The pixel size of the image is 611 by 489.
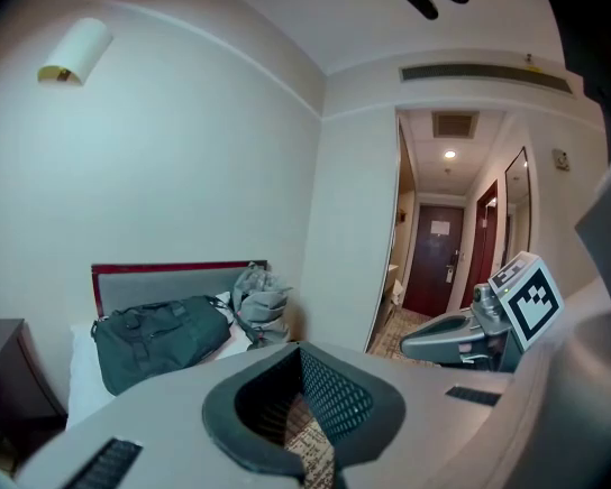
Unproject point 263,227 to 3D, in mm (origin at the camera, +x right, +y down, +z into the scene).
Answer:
(-263, -111, 1046)

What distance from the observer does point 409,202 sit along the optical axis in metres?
2.462

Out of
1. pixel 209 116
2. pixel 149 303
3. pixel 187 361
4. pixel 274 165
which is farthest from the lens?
pixel 274 165

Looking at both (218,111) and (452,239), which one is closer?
(218,111)

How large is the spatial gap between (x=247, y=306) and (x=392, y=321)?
243.6 centimetres

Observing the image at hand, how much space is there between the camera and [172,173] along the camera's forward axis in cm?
59.2

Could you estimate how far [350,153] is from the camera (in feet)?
4.108

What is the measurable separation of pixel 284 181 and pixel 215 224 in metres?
0.579

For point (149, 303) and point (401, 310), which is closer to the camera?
point (149, 303)

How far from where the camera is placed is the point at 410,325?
86.32 inches

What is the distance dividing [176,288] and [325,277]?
102.5 cm

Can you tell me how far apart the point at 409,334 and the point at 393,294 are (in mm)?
2242

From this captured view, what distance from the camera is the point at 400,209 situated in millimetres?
2370

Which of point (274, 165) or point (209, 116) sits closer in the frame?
point (209, 116)

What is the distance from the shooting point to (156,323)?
1.493 feet

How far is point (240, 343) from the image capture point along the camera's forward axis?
568mm

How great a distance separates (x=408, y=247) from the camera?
2561 mm

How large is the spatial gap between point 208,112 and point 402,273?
3.004m

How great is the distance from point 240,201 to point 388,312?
1906 millimetres

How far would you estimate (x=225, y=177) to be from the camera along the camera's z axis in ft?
2.619

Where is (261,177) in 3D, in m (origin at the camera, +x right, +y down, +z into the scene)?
(-0.263, -0.407, 0.980)

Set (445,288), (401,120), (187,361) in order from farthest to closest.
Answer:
(445,288) > (401,120) > (187,361)

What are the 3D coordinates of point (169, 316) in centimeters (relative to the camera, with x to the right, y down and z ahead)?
(-52.7, 27.5, 50.9)
